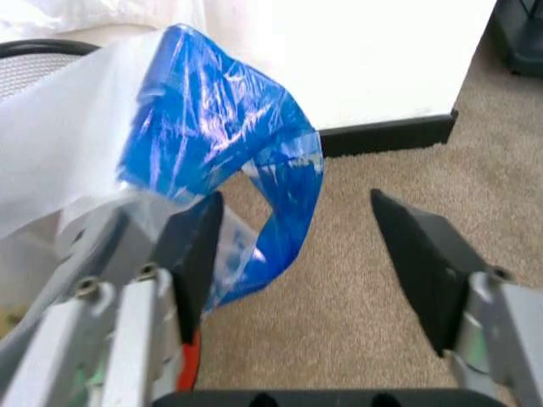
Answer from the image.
The spot at pixel (463, 38) lies at roughly 42.5 centimetres from the camera.
Between the spot at pixel (400, 39) and the spot at pixel (257, 342), the object deeper in the scene is the spot at pixel (400, 39).
The camera sees the spot at pixel (385, 287) at a depth of 39.3 centimetres.
The camera depth at the spot at pixel (302, 349) is 35.1 centimetres.
The distance between the lens and the spot at pixel (256, 335) is 36.2 centimetres.
